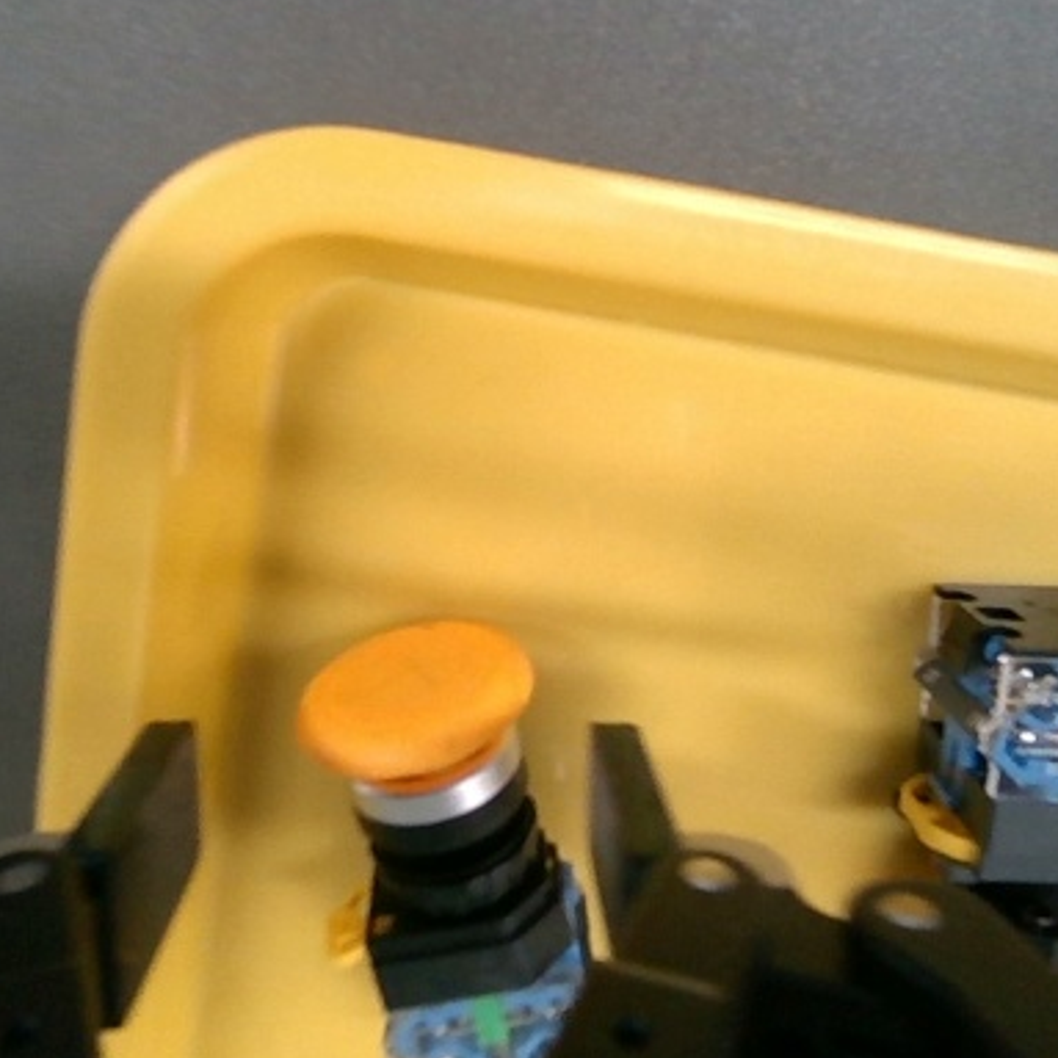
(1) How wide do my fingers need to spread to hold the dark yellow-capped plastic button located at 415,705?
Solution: roughly 3.9cm
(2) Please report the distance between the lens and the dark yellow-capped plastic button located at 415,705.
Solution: roughly 16.8cm
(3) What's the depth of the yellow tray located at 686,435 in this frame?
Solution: roughly 18.3cm
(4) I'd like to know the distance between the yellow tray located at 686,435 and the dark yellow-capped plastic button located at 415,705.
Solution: roughly 6.4cm
